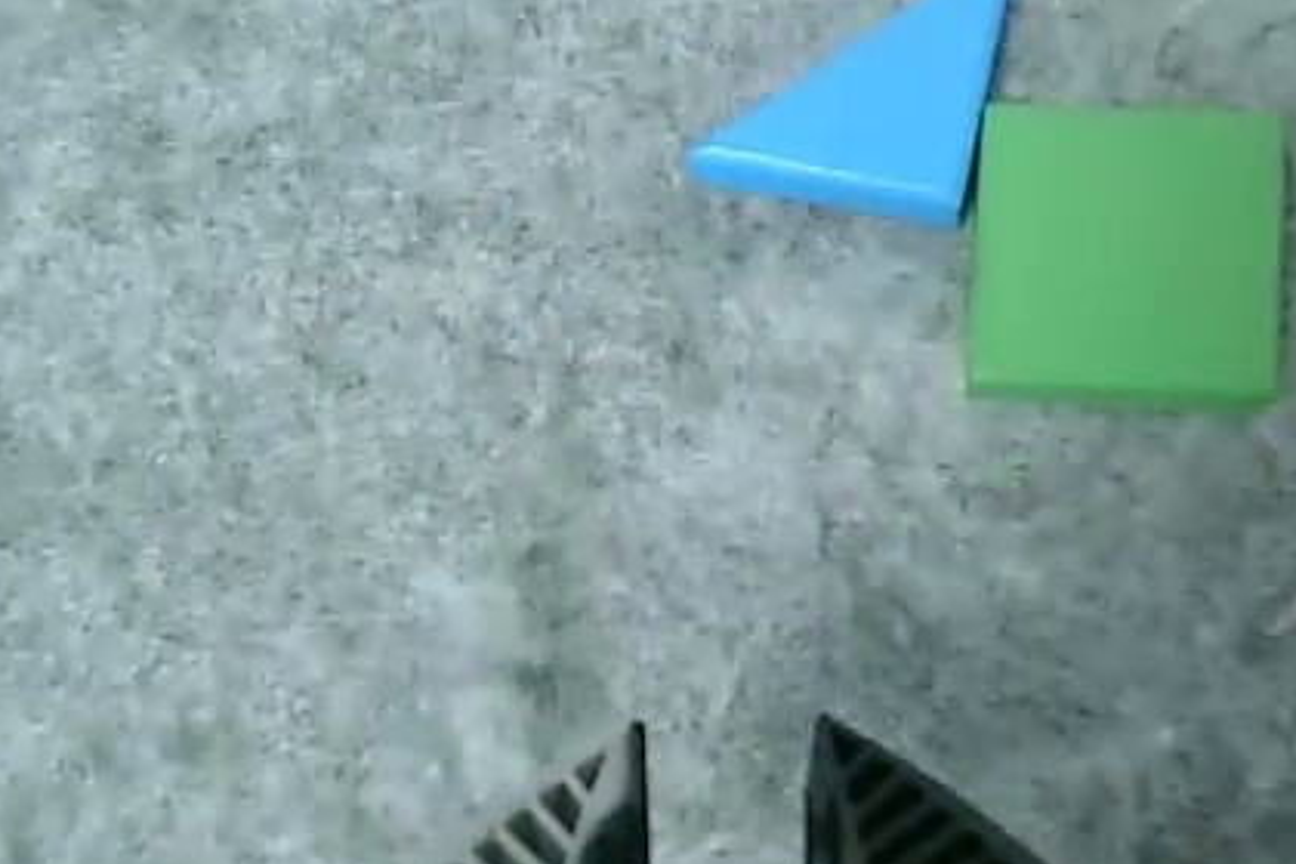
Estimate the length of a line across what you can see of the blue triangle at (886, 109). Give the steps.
Physical size ≈ 2.2 cm
Opposite edges: (845, 47), (960, 222)
Apparent size = √((960 - 845)² + (222 - 47)²) = 209 px
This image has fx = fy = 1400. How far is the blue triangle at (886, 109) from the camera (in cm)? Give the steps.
Depth = focal length × physical size / apparent size = 1400 × 2.2 / 209 = 14.7 cm
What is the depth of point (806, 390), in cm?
15.0
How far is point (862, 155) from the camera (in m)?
0.146
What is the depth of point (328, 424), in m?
0.152
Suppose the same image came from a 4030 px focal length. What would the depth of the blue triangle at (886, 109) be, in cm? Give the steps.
Depth = focal length × physical size / apparent size = 4030 × 2.2 / 209 = 42.4 cm
